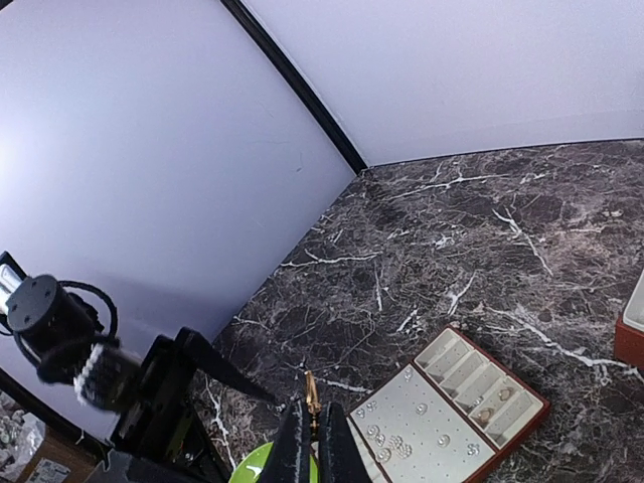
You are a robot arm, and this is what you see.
Tell me which of the spot at pixel (567, 102) and the spot at pixel (557, 344) is more distant from the lens. Answer in a sentence. Answer: I think the spot at pixel (567, 102).
Tell me which of the spot at pixel (514, 163) and the spot at pixel (360, 404) is more distant from the lens. Answer in a sentence. Answer: I think the spot at pixel (514, 163).
Tell me which of the spot at pixel (542, 90) and the spot at pixel (140, 185) is more distant from the lens. Answer in a sentence. Answer: I think the spot at pixel (140, 185).
